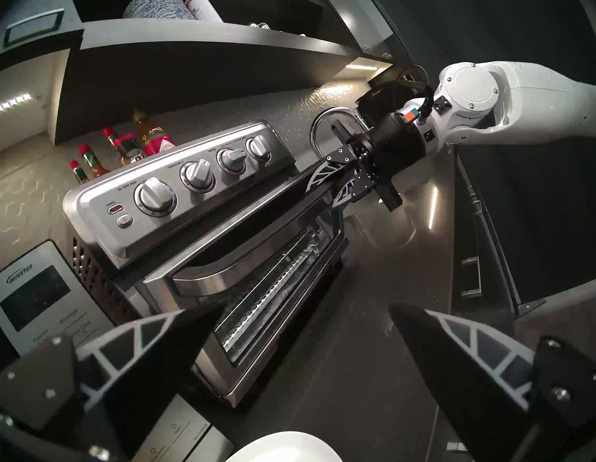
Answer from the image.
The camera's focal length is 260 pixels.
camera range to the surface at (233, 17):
37.3in
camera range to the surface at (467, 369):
2.5in
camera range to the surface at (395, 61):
68.1in
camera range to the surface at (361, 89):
81.6in
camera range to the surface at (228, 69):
30.4in
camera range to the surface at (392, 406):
8.5in
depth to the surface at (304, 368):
13.3in
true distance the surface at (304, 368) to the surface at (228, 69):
33.6in
